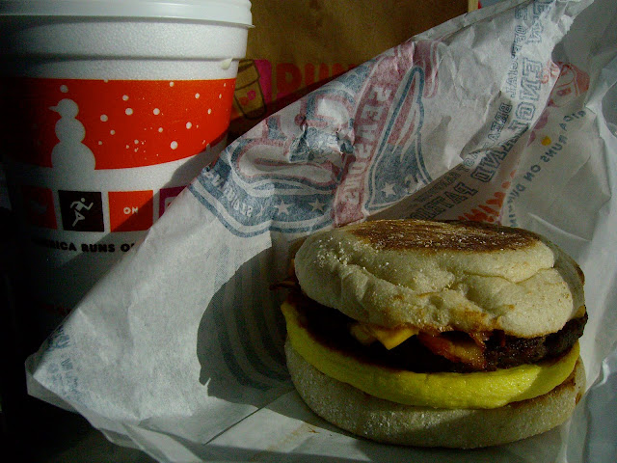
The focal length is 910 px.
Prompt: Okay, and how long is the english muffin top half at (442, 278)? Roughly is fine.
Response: About 4 in

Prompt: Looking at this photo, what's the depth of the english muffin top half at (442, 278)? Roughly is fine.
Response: About 11 in

